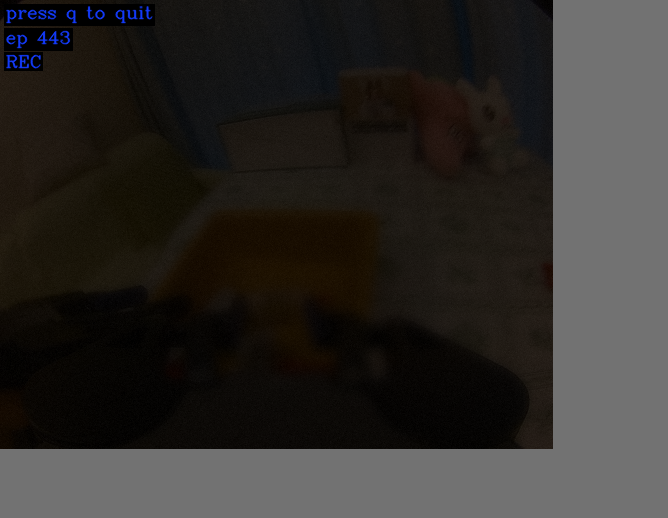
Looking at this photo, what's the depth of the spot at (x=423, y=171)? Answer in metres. about 0.414 m
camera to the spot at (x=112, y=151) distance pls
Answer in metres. about 1.094 m
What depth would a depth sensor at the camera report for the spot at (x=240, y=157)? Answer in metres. about 0.564 m
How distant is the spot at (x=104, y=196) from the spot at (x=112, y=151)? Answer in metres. about 0.270 m
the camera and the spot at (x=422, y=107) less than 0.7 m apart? yes
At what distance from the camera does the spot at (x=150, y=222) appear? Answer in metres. about 1.053 m
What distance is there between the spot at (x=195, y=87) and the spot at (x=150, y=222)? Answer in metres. about 0.661 m
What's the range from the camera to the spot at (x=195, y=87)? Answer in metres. about 1.021 m
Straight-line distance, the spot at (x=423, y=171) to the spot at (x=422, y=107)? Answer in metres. about 0.127 m
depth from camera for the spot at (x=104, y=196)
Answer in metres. about 1.014 m
